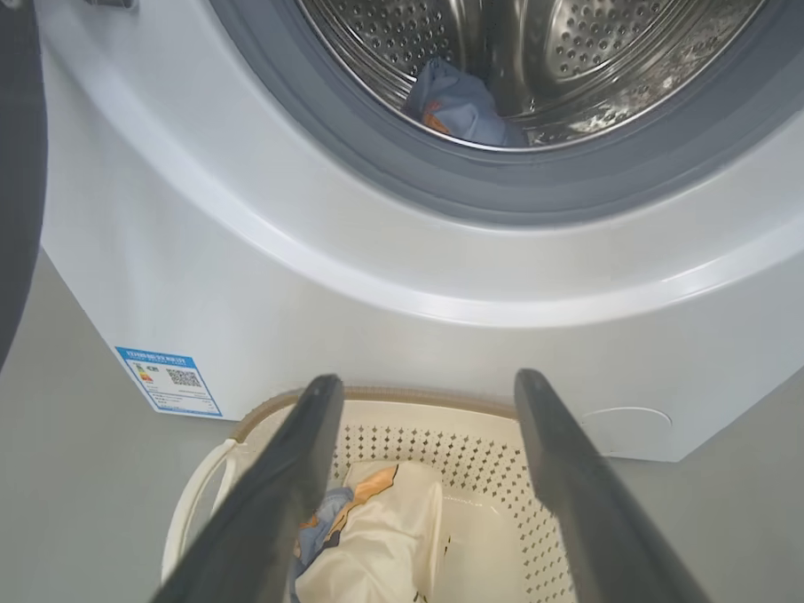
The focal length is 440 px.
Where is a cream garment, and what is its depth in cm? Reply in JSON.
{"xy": [366, 582], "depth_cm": 30.8}
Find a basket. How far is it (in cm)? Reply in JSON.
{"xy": [505, 586], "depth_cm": 38.8}
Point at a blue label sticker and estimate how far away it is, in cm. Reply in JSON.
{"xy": [169, 380], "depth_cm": 39.0}
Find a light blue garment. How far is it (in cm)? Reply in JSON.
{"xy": [450, 96], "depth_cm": 38.7}
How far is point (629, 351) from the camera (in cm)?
35.2
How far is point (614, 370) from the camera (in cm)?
37.1
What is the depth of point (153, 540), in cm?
37.8
